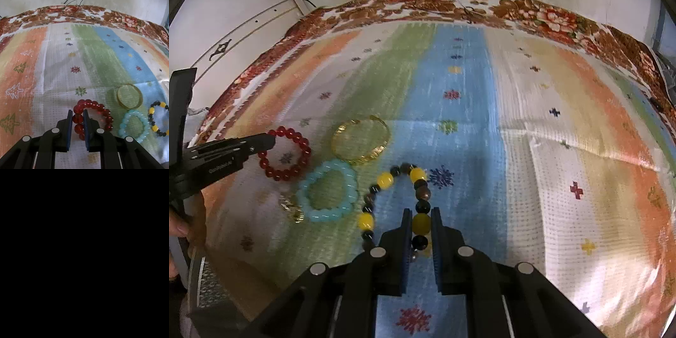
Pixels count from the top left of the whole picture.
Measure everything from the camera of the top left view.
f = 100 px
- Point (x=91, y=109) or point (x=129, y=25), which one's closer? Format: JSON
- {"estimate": "point (x=91, y=109)"}
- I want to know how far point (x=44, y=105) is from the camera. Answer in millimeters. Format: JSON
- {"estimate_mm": 146}
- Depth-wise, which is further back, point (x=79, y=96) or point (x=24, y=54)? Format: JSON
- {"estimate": "point (x=24, y=54)"}
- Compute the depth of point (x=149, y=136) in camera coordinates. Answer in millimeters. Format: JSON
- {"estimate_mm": 131}
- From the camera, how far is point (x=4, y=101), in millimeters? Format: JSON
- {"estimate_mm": 132}
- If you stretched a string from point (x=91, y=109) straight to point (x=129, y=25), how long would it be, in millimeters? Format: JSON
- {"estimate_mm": 845}
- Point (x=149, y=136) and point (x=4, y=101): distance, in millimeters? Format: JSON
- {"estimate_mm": 290}
